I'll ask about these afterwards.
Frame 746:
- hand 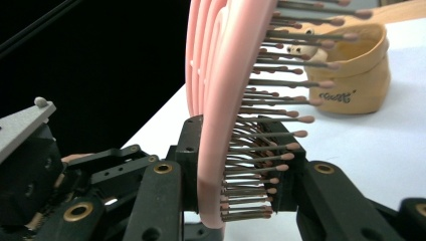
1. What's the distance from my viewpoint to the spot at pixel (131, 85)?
118.6 centimetres
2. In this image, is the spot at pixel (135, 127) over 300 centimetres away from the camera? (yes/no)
No
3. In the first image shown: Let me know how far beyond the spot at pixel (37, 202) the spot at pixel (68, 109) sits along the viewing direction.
87.5 centimetres
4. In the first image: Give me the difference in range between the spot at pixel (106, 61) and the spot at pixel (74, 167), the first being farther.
91.7 centimetres
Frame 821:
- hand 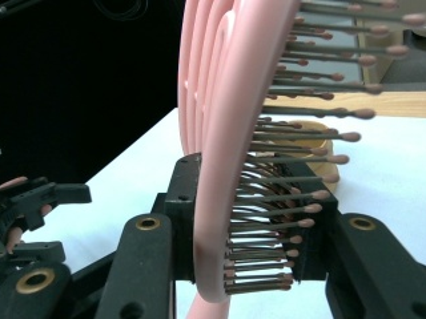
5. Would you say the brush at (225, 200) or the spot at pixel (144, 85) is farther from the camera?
The spot at pixel (144, 85)
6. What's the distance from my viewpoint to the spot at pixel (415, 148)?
32.2 centimetres
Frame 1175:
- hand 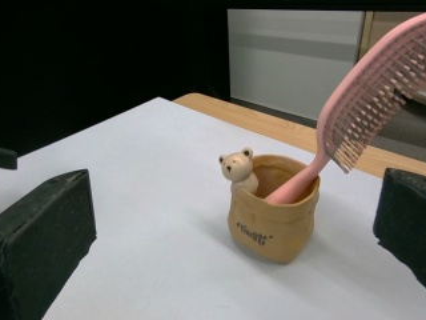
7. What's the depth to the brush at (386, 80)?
19.7 centimetres
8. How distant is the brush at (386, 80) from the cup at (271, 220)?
13.4 centimetres
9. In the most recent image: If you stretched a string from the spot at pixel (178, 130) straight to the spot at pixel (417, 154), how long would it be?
135.8 centimetres
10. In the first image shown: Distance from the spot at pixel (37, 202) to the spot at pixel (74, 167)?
3.3 centimetres
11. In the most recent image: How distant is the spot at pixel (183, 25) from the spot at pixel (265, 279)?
150.7 centimetres
